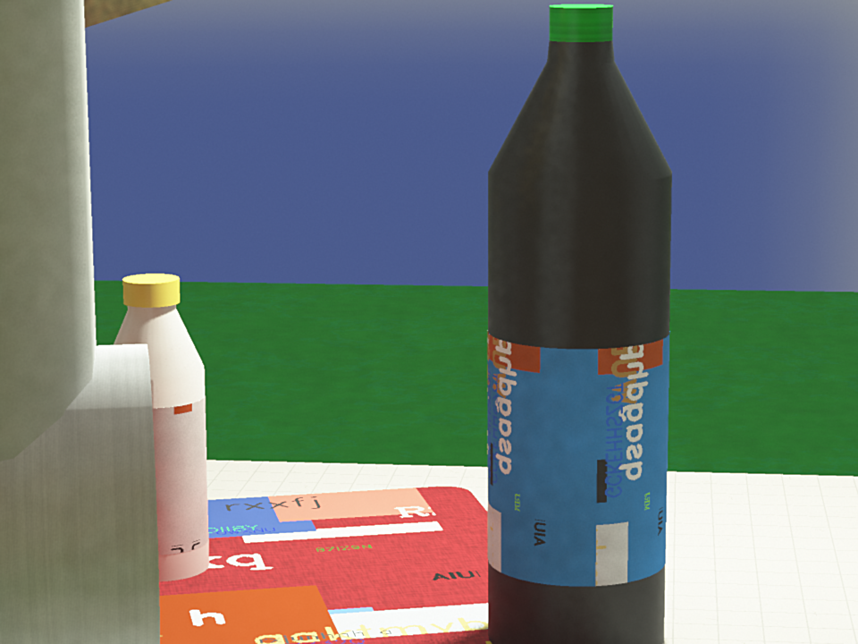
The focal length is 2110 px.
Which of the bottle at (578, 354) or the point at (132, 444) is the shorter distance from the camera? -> The point at (132, 444).
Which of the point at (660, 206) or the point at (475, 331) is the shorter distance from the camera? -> The point at (660, 206).
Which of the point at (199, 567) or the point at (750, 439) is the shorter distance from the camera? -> The point at (199, 567).
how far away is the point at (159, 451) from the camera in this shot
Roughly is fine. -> 113 cm.
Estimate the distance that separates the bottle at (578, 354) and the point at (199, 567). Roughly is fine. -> 29 cm.
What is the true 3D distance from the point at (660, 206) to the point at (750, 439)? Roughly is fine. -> 301 cm.
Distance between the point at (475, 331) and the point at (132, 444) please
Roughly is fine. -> 432 cm.
